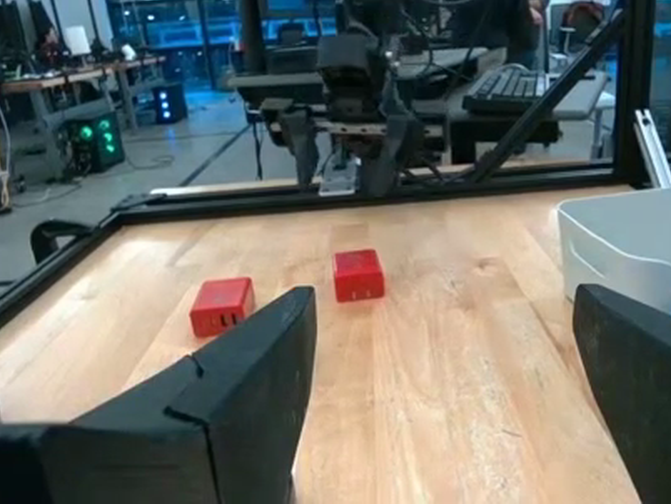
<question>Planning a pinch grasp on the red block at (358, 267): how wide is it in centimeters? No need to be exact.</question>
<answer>About 4 cm.</answer>
